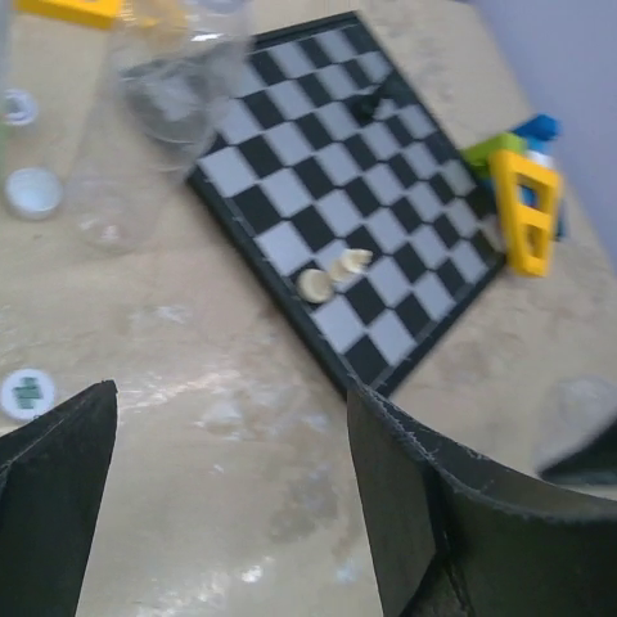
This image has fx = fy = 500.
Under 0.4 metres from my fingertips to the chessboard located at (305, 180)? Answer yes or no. Yes
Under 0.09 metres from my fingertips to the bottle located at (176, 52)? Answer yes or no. No
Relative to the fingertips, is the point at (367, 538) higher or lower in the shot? Lower
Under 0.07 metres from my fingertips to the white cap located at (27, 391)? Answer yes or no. No
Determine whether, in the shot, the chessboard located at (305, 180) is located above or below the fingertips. Above
